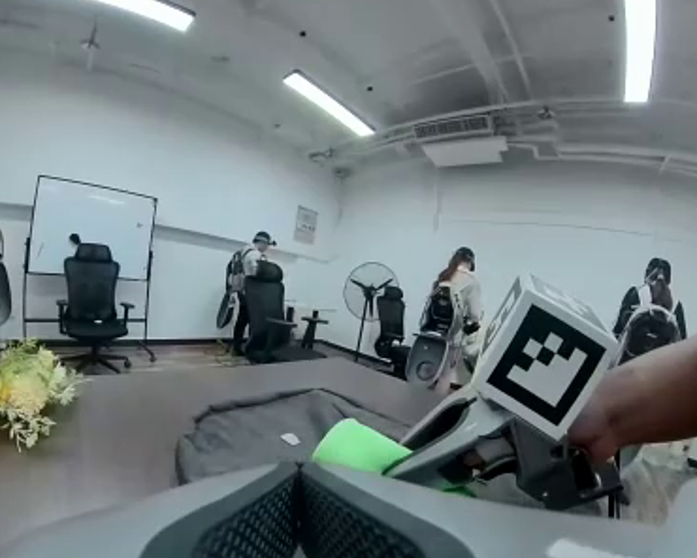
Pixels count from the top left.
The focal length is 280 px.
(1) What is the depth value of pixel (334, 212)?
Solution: Around 4.807 meters.
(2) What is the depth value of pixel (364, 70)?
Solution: Around 2.811 meters.
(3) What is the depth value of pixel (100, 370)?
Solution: Around 1.747 meters.
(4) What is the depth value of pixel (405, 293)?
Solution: Around 3.960 meters.
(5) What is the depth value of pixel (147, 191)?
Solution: Around 2.578 meters.
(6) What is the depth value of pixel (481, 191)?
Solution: Around 3.557 meters.
